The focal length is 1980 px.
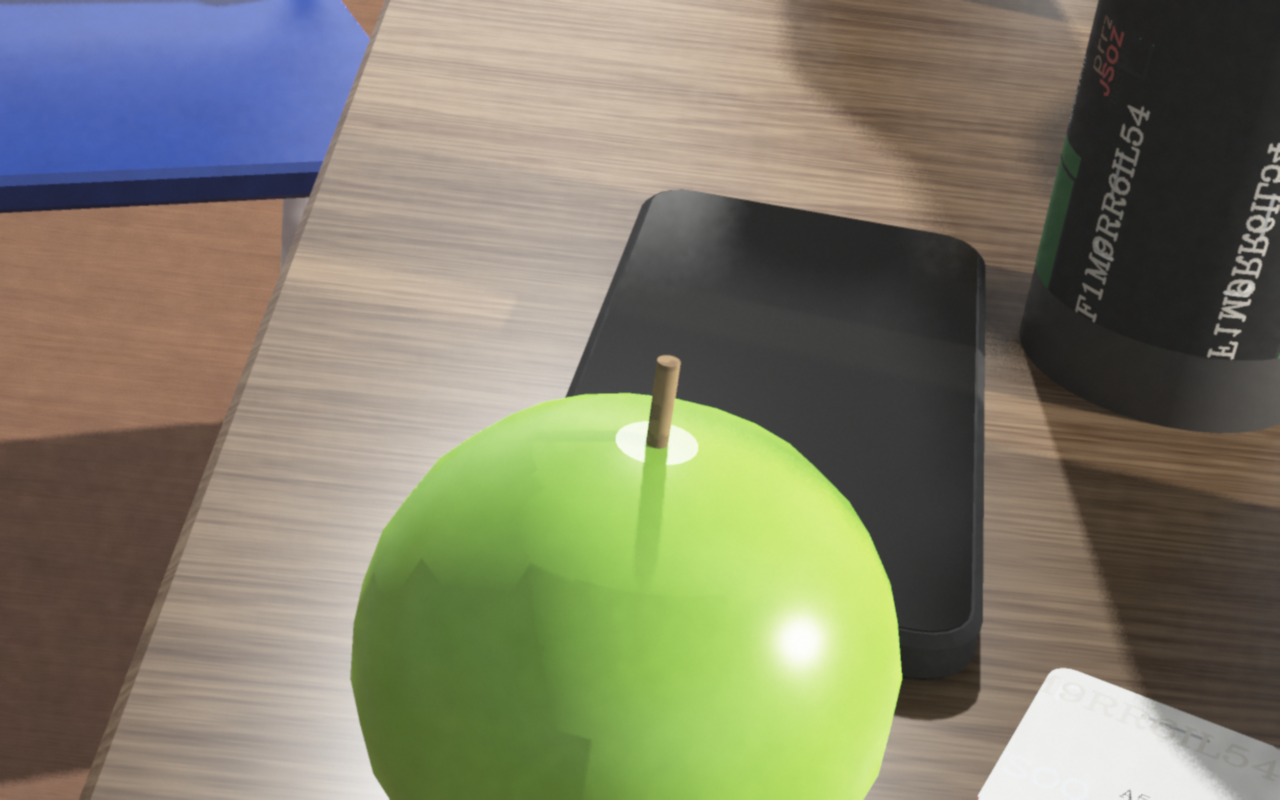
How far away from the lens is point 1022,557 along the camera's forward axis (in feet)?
1.02

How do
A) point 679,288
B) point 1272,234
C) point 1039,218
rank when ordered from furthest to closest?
point 1039,218 > point 679,288 > point 1272,234

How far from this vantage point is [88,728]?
161.3 cm

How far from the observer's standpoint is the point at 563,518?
205 mm

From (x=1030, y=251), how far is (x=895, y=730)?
17.1 cm

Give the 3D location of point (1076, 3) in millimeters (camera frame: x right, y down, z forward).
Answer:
(127, -115, 576)

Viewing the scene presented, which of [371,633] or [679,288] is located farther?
[679,288]

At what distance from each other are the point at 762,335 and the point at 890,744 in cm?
10.1

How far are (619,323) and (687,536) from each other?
0.479ft

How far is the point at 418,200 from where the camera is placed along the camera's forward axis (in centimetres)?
40.2

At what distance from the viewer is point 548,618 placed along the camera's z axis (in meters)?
0.20

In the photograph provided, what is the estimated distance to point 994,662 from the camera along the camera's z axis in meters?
0.29

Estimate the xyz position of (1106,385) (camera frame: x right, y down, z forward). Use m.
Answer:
(0.084, -0.003, 0.357)

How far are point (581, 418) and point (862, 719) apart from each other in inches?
1.77

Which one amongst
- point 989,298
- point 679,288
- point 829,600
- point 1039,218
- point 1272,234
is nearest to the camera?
point 829,600

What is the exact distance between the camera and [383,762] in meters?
0.21

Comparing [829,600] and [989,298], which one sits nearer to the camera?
[829,600]

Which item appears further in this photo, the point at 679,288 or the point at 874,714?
the point at 679,288

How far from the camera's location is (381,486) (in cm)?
30.8

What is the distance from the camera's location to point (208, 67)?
165.7 centimetres

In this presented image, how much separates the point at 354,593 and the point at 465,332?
0.273 feet

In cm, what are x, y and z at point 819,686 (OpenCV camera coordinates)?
(1.9, 3.0, 20.6)
